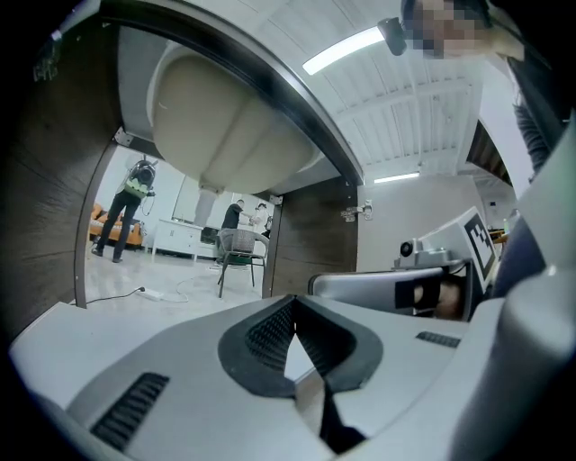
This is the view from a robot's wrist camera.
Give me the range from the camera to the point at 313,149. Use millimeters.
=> The depth is 349 millimeters.
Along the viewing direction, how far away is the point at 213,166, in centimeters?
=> The camera is 26.6 centimeters from the point at 213,166.
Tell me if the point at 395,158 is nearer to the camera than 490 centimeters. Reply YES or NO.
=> YES
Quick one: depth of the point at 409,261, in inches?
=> I'd say 4.8 inches.
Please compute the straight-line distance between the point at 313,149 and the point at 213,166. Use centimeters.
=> That's roughly 26.5 centimeters.
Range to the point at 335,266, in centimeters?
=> The depth is 42.9 centimeters.
